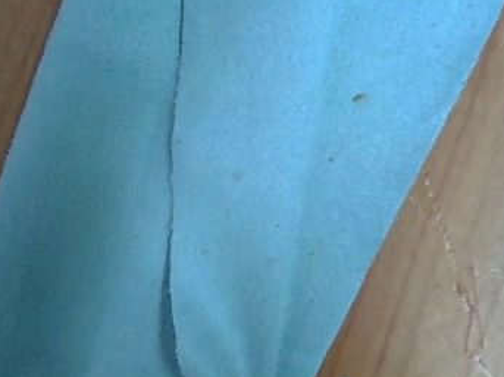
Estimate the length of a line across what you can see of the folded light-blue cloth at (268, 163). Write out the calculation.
True size ≈ 6.5 cm
Opposite edges: (36, 75), (398, 212)
Size in the image = √((398 - 36)² + (212 - 75)²) = 387 px
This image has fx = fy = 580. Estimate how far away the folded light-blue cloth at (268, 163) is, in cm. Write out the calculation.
Depth = focal length · true size / size in the image = 580 · 6.5 / 387 = 9.7 cm
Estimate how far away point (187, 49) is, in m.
0.094
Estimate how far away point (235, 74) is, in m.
0.093
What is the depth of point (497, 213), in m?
0.095
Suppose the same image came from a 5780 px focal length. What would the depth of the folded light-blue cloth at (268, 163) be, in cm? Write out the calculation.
Depth = focal length · true size / size in the image = 5780 · 6.5 / 387 = 97.1 cm
